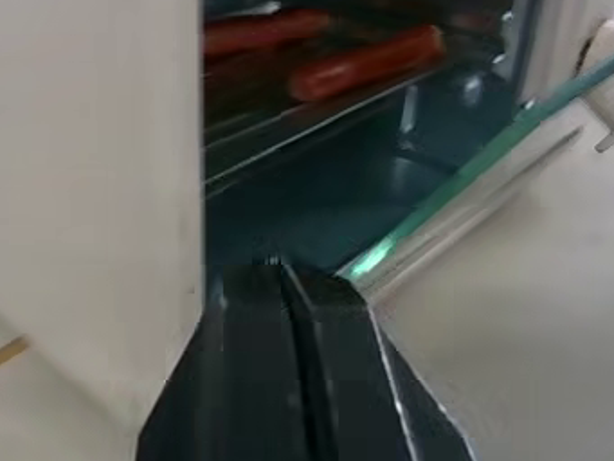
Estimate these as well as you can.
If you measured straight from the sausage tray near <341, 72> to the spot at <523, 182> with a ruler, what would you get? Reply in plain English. Between the sausage tray near <341, 72> and the spot at <523, 182>, the distance is 123 mm.
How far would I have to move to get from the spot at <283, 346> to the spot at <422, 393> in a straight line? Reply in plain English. The spot at <283, 346> and the spot at <422, 393> are 14 mm apart.
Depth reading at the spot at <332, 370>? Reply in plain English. The spot at <332, 370> lies at roughly 66 mm from the camera.
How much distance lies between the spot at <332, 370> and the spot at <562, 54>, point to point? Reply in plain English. The segment joining the spot at <332, 370> and the spot at <562, 54> has a length of 329 mm.
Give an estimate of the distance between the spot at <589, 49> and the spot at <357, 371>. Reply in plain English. Between the spot at <589, 49> and the spot at <357, 371>, the distance is 336 mm.
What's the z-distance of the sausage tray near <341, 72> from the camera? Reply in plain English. In camera coordinates, the sausage tray near <341, 72> has a depth of 334 mm.
